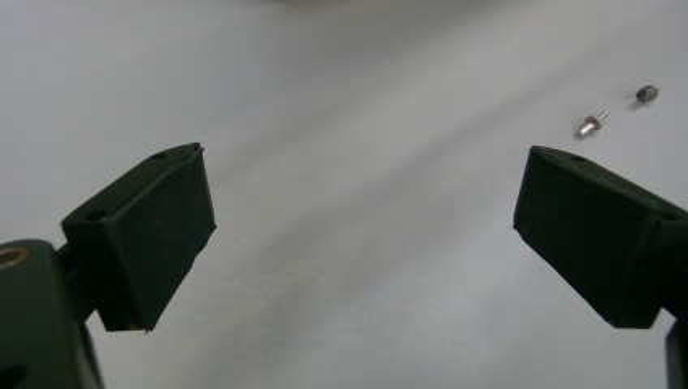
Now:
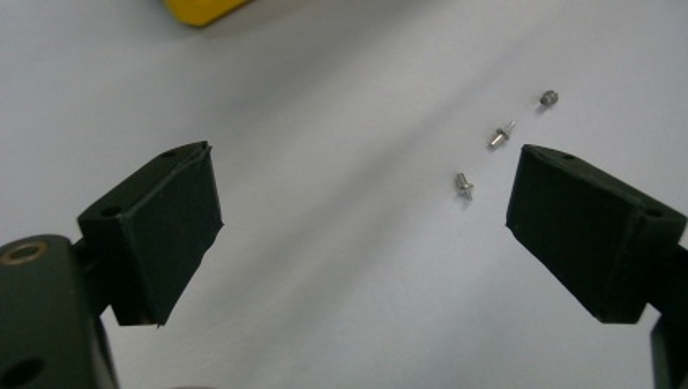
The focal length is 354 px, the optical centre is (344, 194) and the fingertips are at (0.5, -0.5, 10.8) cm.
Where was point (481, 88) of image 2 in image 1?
[569, 77]
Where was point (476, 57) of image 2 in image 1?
[565, 48]
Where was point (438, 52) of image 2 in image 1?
[523, 41]
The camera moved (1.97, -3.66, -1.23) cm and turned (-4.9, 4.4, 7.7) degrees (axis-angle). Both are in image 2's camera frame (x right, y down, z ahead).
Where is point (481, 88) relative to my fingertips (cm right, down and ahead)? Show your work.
Same point in image 1: (569, 77)
Lens distortion: small
Corrected for the turn = (569, 77) rotated by (4.9, -4.4, -7.7) degrees = (520, 21)
Shift in y = 21 - 88 = -67 px
Pixels from centre = 21 - 194 = -173 px
Depth = (focal length * move down - pixels from centre * move ahead) / shift = (354 * (-3.66) - (-173) * (-1.23)) / (-67) = (-1295.64 - 212.79) / (-67) = -1508.43 / (-67) = 22.5 cm
Right of the camera = (x - centre x) * depth / focal length = (481 - 344) * 22.5 / 354 = 8.7 cm
Down from the camera = (y - centre y) * depth / focal length = (88 - 194) * 22.5 / 354 = -6.7 cm
Offset = (right, down, depth) - fingertips = (8.7, -6.7, 22.5) - (0.5, -0.5, 10.8) = (8.2, -6.2, 11.7) cm
If I closed now, would that point be between the fingertips? no
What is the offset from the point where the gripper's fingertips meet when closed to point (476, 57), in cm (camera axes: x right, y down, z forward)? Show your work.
Same point in image 1: (565, 48)
Lens distortion: small
Corrected for the turn = (565, 48) rotated by (4.9, -4.4, -7.7) degrees = (514, -9)
Shift in y = -9 - 57 = -66 px
Pixels from centre = -9 - 194 = -203 px
Depth = (focal length * move down - pixels from centre * move ahead) / shift = (354 * (-3.66) - (-203) * (-1.23)) / (-66) = (-1295.64 - 249.69) / (-66) = -1545.33 / (-66) = 23.4 cm
Right of the camera = (x - centre x) * depth / focal length = (476 - 344) * 23.4 / 354 = 8.7 cm
Down from the camera = (y - centre y) * depth / focal length = (57 - 194) * 23.4 / 354 = -9.1 cm
Offset = (right, down, depth) - fingertips = (8.7, -9.1, 23.4) - (0.5, -0.5, 10.8) = (8.2, -8.6, 12.6) cm
If I closed now, would that point be between the fingertips? no
